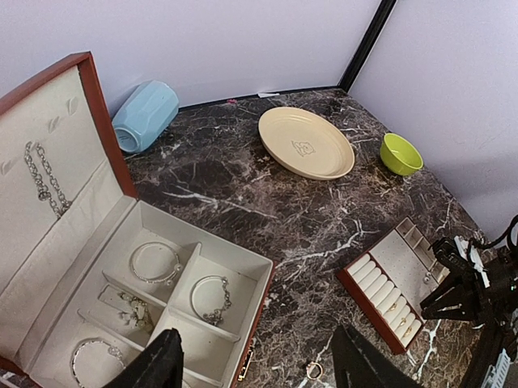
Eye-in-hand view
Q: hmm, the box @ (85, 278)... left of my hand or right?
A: Left, I think.
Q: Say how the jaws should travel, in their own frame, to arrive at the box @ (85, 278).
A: Shift 16.6 centimeters to the left, 8.0 centimeters down and 11.3 centimeters forward.
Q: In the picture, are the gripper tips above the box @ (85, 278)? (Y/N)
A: N.
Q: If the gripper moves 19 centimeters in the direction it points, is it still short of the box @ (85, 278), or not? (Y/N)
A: N
